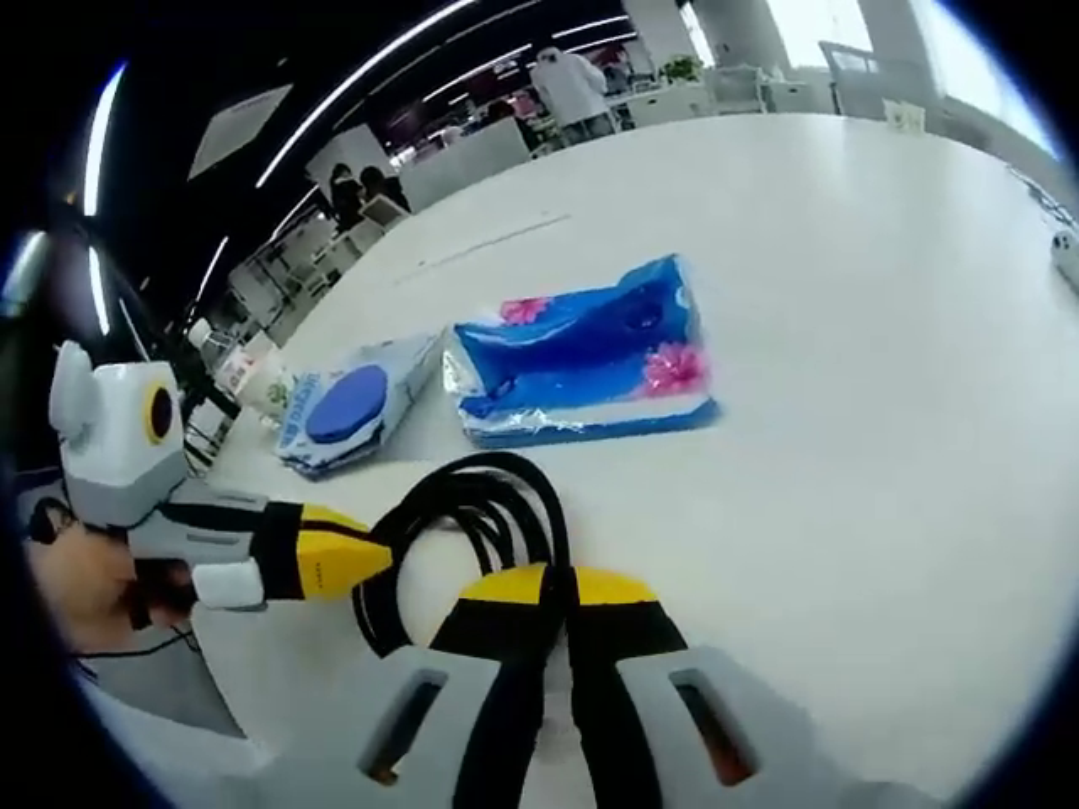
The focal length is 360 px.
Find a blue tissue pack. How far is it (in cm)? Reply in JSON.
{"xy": [582, 358], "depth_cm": 17.8}
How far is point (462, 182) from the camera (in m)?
0.938
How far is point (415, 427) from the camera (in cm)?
21.8
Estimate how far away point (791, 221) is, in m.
0.207
